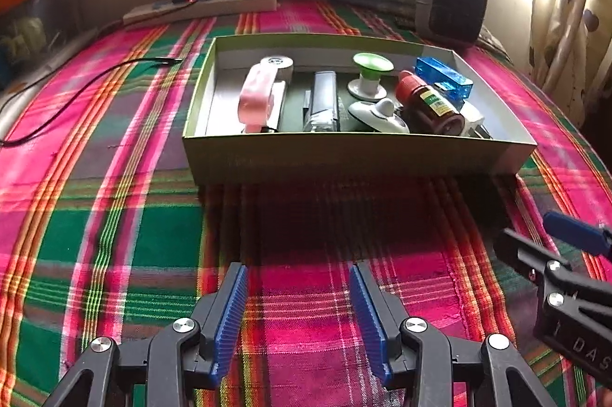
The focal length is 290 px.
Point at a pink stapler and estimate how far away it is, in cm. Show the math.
Pixel: (257, 99)
Edges: (239, 95), (273, 100)
Span in pixels = sqrt((273 - 239)^2 + (100 - 95)^2) = 34 px
Actual span ≈ 2.0 cm
Distance = focal length * actual span / span in pixels = 290 * 2.0 / 34 = 17.1 cm
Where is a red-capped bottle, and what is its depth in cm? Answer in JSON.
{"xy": [427, 112], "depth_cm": 18.0}
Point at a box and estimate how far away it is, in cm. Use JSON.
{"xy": [221, 154], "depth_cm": 13.9}
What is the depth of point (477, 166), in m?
0.169
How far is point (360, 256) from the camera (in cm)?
13.8
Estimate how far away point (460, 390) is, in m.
0.094
